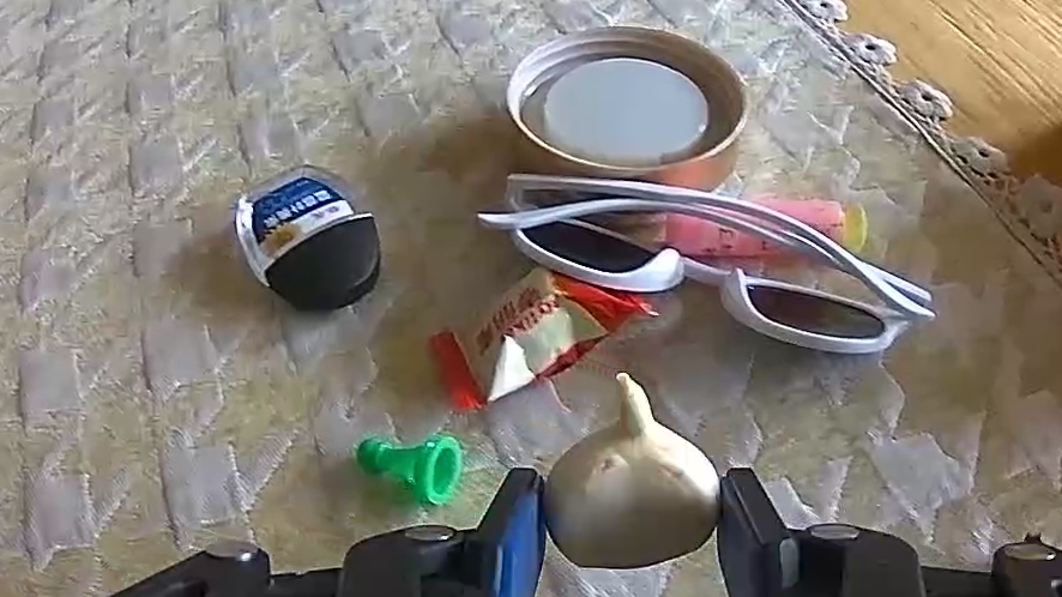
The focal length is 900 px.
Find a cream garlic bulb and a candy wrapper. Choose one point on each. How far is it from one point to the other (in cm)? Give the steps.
Cream garlic bulb: pixel (631, 498), depth ≈ 14.0 cm
Candy wrapper: pixel (526, 342), depth ≈ 23.2 cm
Gap in the image plane ≈ 3.3 cm
Depth gap = 23.2 - 14.0 = 9.2 cm
Total distance = sqrt(gap in the image plane^2 + depth gap^2) = sqrt(3.3^2 + 9.2^2) = 9.8 cm
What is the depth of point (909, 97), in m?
0.337
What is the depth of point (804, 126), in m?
0.322
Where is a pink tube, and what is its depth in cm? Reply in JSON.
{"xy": [766, 234], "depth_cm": 25.1}
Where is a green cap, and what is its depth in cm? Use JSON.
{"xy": [412, 468], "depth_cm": 21.2}
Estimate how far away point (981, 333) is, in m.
0.263
